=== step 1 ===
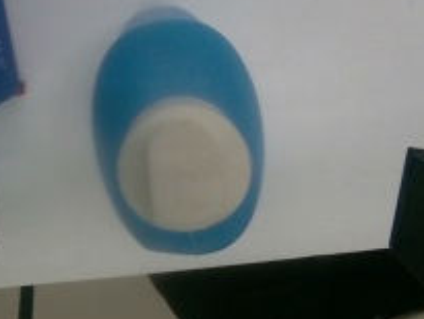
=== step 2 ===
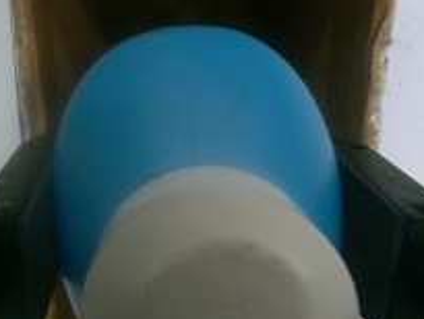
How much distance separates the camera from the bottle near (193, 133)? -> 7.8 cm
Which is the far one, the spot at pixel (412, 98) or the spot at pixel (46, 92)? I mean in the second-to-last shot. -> the spot at pixel (412, 98)
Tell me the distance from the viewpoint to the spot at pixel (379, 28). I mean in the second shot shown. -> 11.9 cm
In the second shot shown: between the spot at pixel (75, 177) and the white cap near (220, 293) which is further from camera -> the spot at pixel (75, 177)
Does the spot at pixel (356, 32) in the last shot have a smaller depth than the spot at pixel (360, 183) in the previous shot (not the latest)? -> yep
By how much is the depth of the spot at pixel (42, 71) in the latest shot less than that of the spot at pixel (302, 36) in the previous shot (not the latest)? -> 19.6 cm
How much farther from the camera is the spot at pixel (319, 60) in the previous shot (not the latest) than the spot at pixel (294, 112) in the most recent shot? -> 23.2 cm
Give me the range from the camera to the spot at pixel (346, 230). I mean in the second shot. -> 9.4 cm
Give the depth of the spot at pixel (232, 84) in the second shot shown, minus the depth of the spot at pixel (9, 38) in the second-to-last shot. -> -18.4 cm
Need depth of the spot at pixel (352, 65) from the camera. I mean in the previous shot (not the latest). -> 32.7 cm
